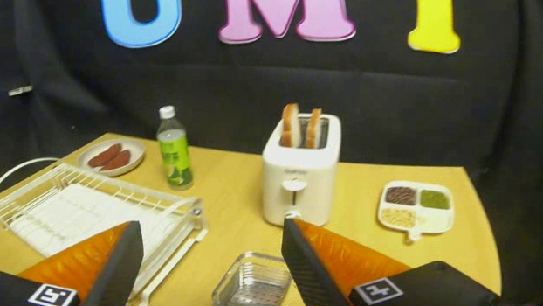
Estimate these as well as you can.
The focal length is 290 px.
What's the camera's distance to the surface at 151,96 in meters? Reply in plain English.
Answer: It's 0.803 m away.
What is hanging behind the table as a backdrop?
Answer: A black cloth hangs behind the table, with colourful letters on it.
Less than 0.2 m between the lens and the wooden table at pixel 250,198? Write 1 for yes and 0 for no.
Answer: 0
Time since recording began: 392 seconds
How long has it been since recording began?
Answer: 392 seconds
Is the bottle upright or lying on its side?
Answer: Upright
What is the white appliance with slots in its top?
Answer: It is a toaster.
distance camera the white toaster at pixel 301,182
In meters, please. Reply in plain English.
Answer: I'd estimate 0.423 m.
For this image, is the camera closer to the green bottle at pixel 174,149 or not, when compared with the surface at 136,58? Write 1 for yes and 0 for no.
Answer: 1
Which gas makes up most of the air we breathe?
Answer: Nitrogen
